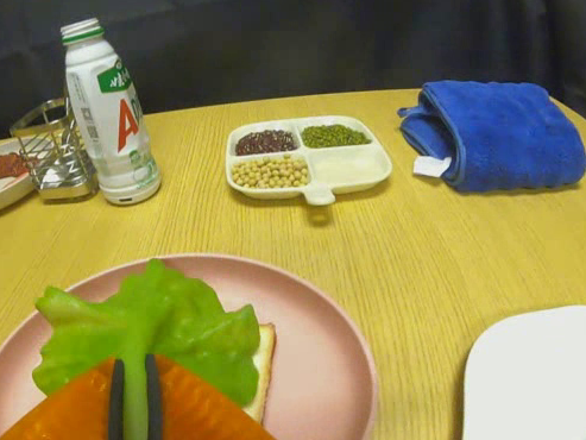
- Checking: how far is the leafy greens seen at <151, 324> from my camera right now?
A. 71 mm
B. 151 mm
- B
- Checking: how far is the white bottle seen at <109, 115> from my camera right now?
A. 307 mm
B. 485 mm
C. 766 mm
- A
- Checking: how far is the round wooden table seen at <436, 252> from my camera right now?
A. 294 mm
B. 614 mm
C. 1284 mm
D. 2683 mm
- A
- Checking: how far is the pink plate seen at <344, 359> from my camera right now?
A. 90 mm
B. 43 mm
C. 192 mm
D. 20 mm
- C
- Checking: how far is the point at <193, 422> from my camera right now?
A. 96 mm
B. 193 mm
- A
